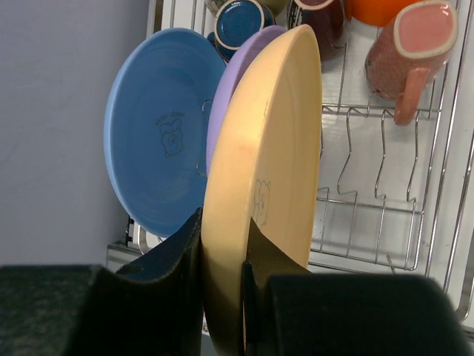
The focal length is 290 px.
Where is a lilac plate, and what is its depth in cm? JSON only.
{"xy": [257, 42], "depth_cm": 20.8}
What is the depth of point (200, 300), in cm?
9.7
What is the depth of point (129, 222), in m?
0.469
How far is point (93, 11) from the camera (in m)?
0.371
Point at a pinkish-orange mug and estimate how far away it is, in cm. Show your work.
Location: (412, 48)
Opposite edges: (379, 36), (438, 72)
Apparent span = √((438 - 379)² + (72 - 36)²) = 69 px
Real span ≈ 5.8 cm
Depth = focal length · real span / apparent span = 290 · 5.8 / 69 = 24.4 cm
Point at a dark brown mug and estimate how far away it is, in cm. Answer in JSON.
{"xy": [323, 15], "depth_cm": 25.5}
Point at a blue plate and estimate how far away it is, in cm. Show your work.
Location: (157, 113)
Opposite edges: (143, 226), (175, 28)
Apparent span = √((175 - 143)² + (226 - 28)²) = 201 px
Real span ≈ 17.2 cm
Depth = focal length · real span / apparent span = 290 · 17.2 / 201 = 24.8 cm
